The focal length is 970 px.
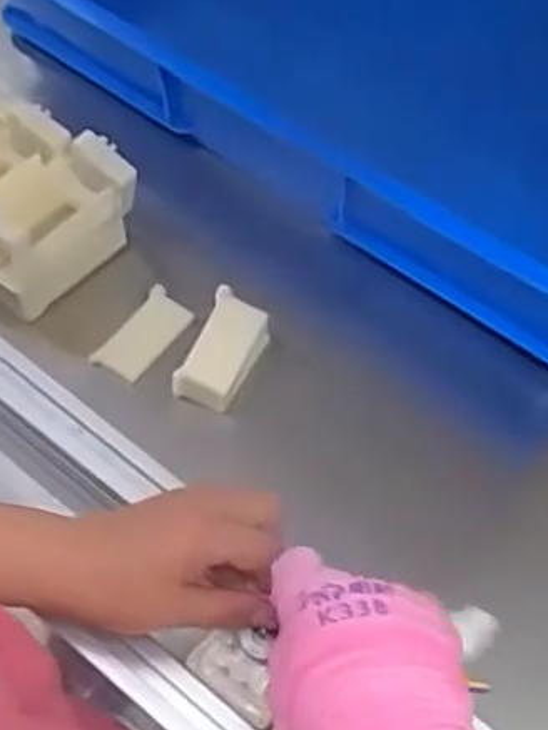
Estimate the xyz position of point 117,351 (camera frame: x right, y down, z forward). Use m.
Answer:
(-0.114, -0.009, 0.710)

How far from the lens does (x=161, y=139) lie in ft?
2.805

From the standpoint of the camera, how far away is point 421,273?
2.450 feet

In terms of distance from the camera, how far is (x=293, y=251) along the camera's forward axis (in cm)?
79.1

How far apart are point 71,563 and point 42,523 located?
33mm

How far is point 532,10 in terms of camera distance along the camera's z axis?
3.418ft

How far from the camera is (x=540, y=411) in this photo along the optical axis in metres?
0.727

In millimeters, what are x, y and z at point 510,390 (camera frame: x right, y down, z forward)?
(175, 19, 721)

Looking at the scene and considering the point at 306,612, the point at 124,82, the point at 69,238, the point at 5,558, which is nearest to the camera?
the point at 306,612

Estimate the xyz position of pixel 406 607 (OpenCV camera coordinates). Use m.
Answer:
(0.055, 0.100, 0.396)

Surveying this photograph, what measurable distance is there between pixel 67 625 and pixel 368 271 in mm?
392

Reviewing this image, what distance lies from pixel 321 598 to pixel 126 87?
0.579m

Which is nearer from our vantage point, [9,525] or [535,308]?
[9,525]

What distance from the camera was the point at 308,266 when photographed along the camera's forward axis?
0.785m

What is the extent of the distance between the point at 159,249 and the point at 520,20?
51.6 cm

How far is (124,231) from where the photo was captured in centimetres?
77.4

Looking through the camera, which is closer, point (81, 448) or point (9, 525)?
point (9, 525)

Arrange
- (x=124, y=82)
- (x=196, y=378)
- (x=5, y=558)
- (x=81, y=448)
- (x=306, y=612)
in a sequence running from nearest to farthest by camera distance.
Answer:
1. (x=306, y=612)
2. (x=5, y=558)
3. (x=81, y=448)
4. (x=196, y=378)
5. (x=124, y=82)

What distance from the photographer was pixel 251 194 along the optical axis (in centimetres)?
81.0

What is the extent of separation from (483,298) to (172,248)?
0.829 feet

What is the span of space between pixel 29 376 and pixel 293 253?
0.293 m

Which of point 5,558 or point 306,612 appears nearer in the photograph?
point 306,612

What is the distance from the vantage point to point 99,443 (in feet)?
1.764
